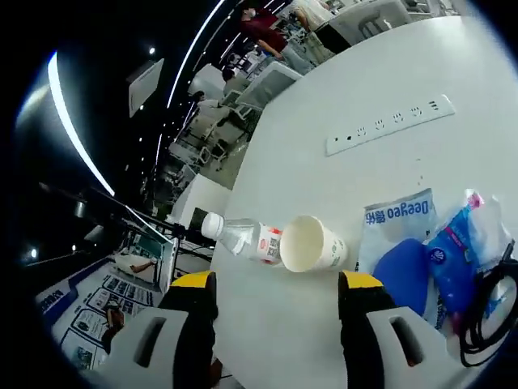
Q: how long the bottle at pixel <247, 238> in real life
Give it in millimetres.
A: 107 millimetres
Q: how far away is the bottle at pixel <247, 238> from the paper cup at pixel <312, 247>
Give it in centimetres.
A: 8.3 centimetres
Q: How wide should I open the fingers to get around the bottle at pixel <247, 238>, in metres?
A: 0.050 metres
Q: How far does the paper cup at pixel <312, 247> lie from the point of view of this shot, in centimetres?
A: 20.1 centimetres
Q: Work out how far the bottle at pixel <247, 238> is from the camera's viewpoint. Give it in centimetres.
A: 21.8 centimetres
